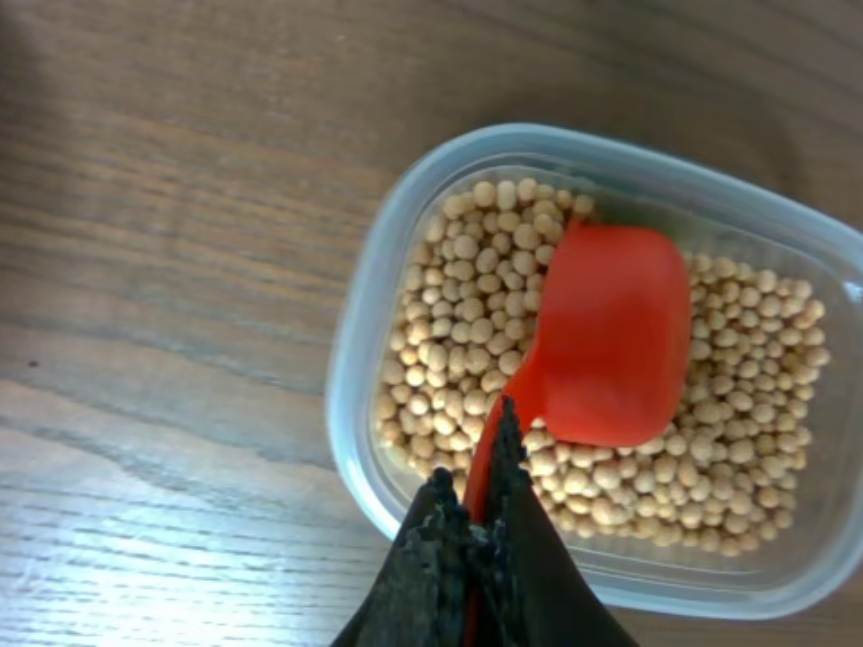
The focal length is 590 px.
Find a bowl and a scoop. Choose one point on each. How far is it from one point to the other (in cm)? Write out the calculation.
Bowl: pixel (723, 218), depth ≈ 16.5 cm
Scoop: pixel (599, 378), depth ≈ 14.5 cm
Gap across the image ≈ 5.9 cm
Depth gap = 16.5 - 14.5 = 2.0 cm
Total distance = √(gap across the image² + depth gap²) = √(5.9² + 2.0²) = 6.2 cm
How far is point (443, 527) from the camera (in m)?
0.08
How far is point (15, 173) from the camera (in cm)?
19.1
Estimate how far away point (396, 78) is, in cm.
21.1
